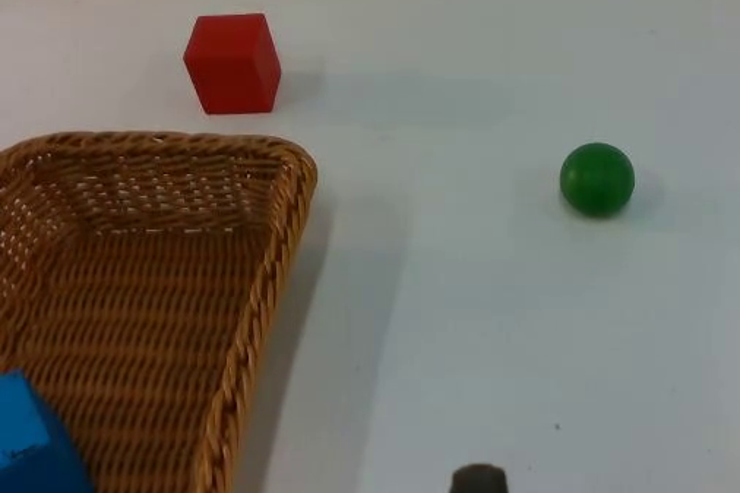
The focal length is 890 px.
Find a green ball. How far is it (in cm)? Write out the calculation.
Pixel: (598, 180)
Edge pixels: (560, 171), (634, 189)
Apparent size = √((634 - 560)² + (189 - 171)²) = 76 px
Actual size ≈ 4.4 cm
Depth = focal length · actual size / apparent size = 890 · 4.4 / 76 = 51.5 cm
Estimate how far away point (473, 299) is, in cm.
50.5
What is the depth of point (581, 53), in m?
0.647
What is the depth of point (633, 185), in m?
0.556
